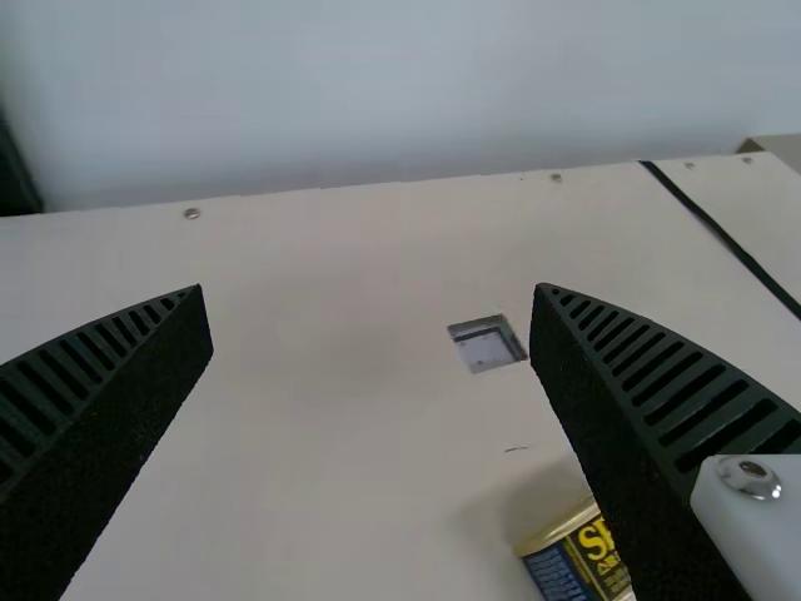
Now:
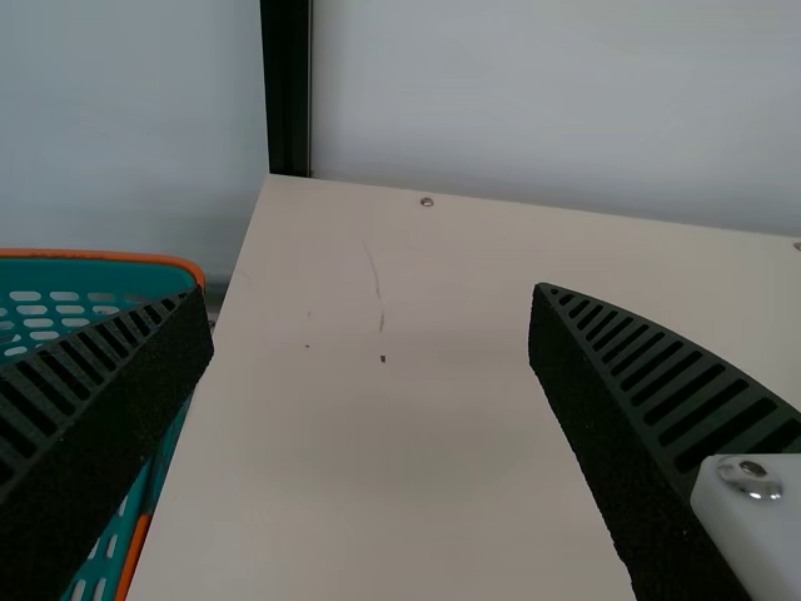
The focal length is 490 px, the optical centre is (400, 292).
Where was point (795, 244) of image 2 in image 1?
[552, 172]
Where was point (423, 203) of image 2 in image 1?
[187, 216]
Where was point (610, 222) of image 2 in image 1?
[389, 189]
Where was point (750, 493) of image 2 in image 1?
on the gripper
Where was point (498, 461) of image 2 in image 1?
[311, 487]
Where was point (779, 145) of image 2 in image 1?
[521, 85]
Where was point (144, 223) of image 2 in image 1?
out of view
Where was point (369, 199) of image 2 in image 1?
[122, 227]
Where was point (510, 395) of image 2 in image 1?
[313, 412]
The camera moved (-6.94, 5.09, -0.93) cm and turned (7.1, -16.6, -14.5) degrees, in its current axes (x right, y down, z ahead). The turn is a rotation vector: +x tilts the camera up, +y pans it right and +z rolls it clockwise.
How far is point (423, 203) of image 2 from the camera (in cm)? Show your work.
In image 1: (187, 216)
Lens distortion: small
Corrected for the turn = (187, 216) rotated by (-7.1, 16.6, 14.5) degrees = (357, 251)
Shift in x = 357 - 423 = -66 px
Pixels from centre = 357 - 400 = -43 px
Depth = (focal length × move right - pixels from centre × move ahead) / shift = (490 × (-6.94) - (-43) × (-0.93)) / (-66) = (-3400.6 - 39.99) / (-66) = -3440.59 / (-66) = 52.1 cm
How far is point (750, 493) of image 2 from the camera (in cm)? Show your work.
In image 1: it moves with the camera, so can't triangulate
Depth by eye ≈ 5.8 cm
